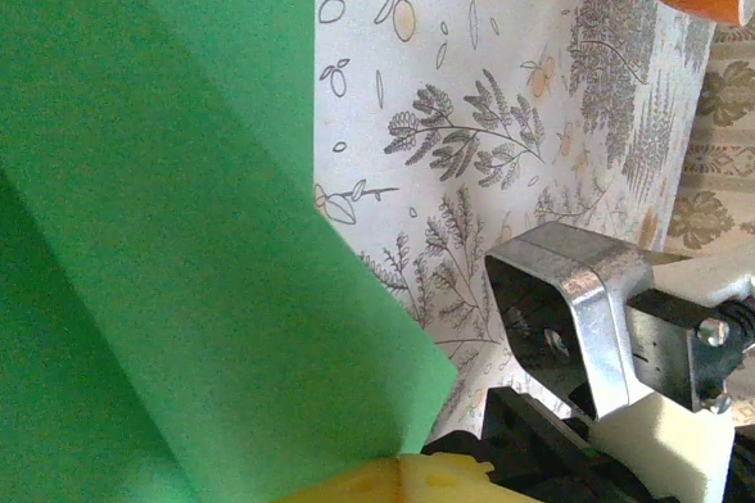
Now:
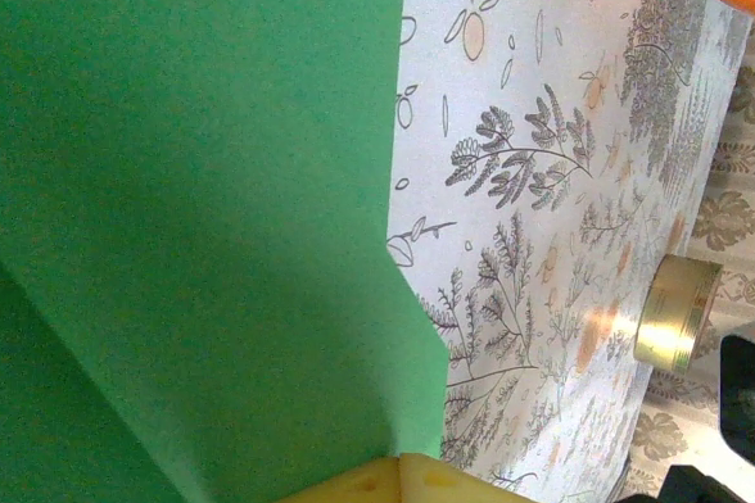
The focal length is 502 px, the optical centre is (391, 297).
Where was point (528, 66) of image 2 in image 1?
[463, 51]
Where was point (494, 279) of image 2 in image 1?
[444, 248]
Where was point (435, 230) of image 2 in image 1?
[377, 193]
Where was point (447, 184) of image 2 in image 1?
[386, 152]
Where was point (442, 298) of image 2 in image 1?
[388, 259]
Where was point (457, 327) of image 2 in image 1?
[407, 290]
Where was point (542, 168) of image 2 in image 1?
[487, 148]
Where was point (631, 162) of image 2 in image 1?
[587, 152]
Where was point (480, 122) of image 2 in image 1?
[417, 98]
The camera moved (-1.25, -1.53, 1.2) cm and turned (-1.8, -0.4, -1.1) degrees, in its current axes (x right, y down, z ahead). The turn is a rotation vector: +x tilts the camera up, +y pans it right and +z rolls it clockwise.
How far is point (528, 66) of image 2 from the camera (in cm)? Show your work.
In image 1: (463, 51)
Lens distortion: small
With the camera's turn undone = (463, 51) rotated by (1.8, 0.4, 1.1) degrees = (473, 32)
Parallax in x = 473 − 528 = -55 px
Pixels from centre = 473 − 391 = 82 px
Depth = (focal length × move right − pixels from centre × move ahead) / parallax = (502 × (-1.25) − 82 × 1.2) / (-55) = (-627.5 − 98.4) / (-55) = -725.9 / (-55) = 13.2 cm
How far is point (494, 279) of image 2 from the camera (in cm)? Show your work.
In image 1: (444, 248)
Lens distortion: small
With the camera's turn undone = (444, 248) rotated by (1.8, 0.4, 1.1) degrees = (449, 233)
Parallax in y = 233 − 279 = -46 px
Pixels from centre = 233 − 297 = -64 px
Depth = (focal length × move down − pixels from centre × move ahead) / parallax = (502 × (-1.53) − (-64) × 1.2) / (-46) = (-768.06 − (-76.8)) / (-46) = -691.26 / (-46) = 15.0 cm
